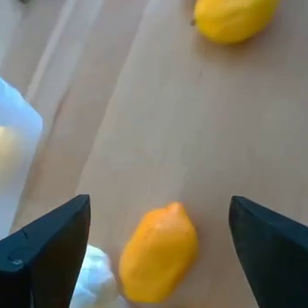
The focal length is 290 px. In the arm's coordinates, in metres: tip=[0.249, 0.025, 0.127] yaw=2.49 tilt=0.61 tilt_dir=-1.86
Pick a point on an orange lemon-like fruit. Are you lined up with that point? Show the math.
Orange lemon-like fruit: at (157, 252)
Spot straight below the gripper: (184, 217)
Gap right in the image ≈ -0.018 m
Gap up in the image ≈ -0.024 m
Image right, in the arm's axes = (cos(yaw), sin(yaw)) = (cos(2.49), sin(2.49)) = (-0.795, 0.606)
Image up, in the arm's axes = (-sin(yaw), cos(yaw)) = (-0.606, -0.795)
Move = gap right × image right + gap up × image up = -0.018 × (-0.795, 0.606) + (-0.024) × (-0.606, -0.795) = (0.029, 0.008) m
Goal = tip + move = (0.249, 0.025) + (0.029, 0.008) = (0.278, 0.033) m
Distance to move = √(0.029² + 0.008²) = 0.030 m
Lined up (within 0.02 m)? 0.030 ≥ 0.02, so no
